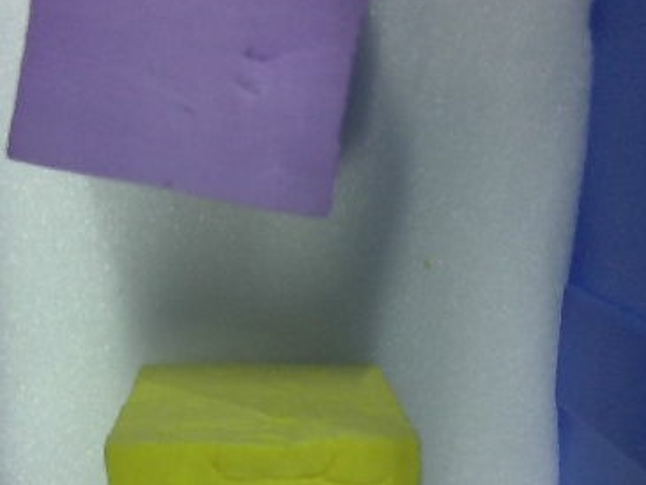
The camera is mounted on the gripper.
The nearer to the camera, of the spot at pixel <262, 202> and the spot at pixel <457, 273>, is the spot at pixel <262, 202>.
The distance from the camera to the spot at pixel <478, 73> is 8.2 in.
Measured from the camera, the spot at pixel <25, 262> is 8.0 in away.
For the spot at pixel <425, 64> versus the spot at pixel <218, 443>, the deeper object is the spot at pixel <425, 64>.
